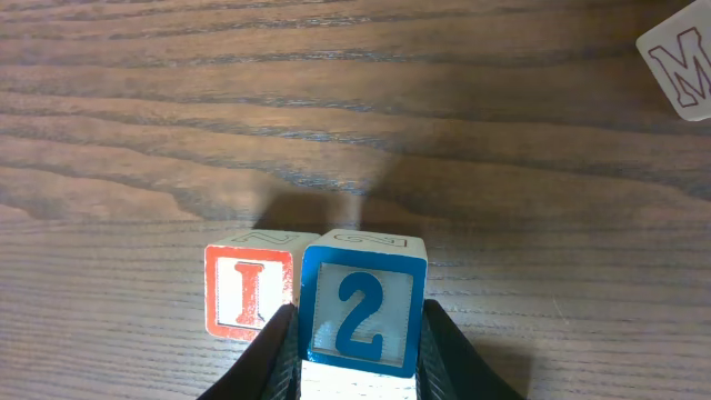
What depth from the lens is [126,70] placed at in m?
0.149

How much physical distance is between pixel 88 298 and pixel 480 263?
0.170 meters

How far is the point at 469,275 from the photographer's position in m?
0.125

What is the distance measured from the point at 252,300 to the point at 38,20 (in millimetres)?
159

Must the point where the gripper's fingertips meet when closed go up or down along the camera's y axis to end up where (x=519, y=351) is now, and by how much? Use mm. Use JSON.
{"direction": "down", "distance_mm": 18}

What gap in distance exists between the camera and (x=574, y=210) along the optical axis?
116 mm

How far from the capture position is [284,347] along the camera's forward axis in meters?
0.073

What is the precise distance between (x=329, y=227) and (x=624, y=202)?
0.320ft

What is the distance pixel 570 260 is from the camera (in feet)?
0.386

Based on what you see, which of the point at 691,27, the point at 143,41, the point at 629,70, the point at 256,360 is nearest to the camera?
the point at 256,360

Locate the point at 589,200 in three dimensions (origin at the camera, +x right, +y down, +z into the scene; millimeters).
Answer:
(76, 1, 115)

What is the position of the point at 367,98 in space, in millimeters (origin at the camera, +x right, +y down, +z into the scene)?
(5, -36, 128)

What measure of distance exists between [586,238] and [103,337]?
0.201 metres

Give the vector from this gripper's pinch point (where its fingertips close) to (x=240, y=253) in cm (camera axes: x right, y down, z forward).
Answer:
(-3.4, -1.8, 1.6)

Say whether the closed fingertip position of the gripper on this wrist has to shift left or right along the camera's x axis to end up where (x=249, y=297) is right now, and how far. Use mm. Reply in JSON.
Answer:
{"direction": "left", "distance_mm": 31}

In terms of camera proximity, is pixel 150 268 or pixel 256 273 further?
pixel 150 268

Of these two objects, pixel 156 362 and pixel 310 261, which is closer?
pixel 310 261

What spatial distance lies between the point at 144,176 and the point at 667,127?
18.8 centimetres

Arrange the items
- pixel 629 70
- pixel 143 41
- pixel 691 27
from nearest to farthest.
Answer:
pixel 691 27, pixel 629 70, pixel 143 41

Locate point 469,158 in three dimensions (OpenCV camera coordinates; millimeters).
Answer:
(40, -14, 122)

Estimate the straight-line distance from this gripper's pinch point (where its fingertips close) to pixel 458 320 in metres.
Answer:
0.050

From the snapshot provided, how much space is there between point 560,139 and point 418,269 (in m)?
0.072

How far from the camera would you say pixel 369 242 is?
0.092m

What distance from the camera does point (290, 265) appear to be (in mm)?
107

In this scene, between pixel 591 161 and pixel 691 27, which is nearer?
pixel 691 27

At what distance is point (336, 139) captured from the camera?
13.2cm

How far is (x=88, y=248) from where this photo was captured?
0.160m
